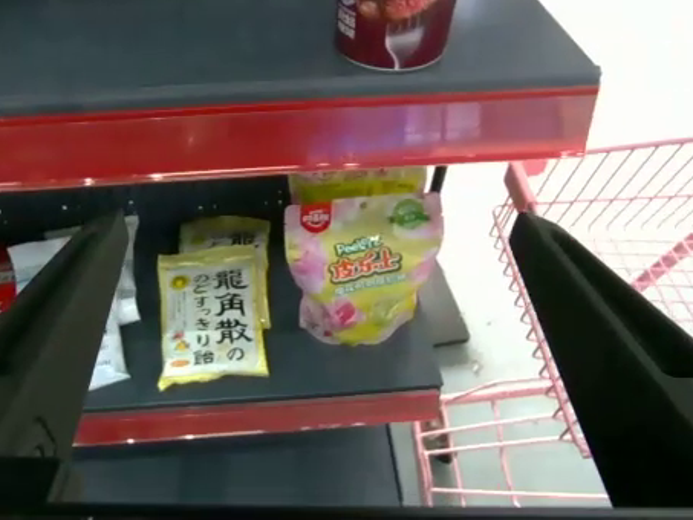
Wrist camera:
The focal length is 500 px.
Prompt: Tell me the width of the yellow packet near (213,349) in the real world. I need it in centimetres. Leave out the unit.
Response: 12.2

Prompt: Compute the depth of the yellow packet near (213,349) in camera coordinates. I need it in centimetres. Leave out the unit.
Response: 61.7

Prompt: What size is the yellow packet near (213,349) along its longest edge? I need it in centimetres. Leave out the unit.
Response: 17.2

